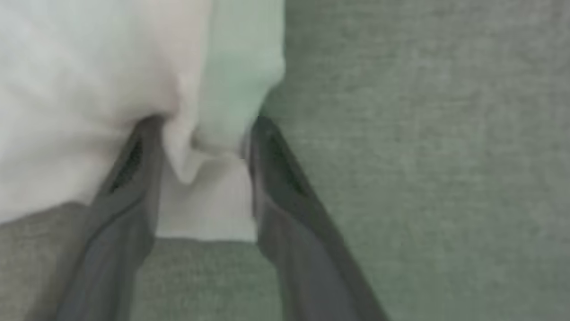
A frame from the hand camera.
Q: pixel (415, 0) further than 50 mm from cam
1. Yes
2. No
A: 1
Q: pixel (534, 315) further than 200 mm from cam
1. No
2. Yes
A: 1
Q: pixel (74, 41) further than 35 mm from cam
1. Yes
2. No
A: 1
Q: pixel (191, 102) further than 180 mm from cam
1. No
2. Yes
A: 1
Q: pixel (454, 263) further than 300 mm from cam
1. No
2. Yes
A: 1
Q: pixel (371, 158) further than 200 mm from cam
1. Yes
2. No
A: 2
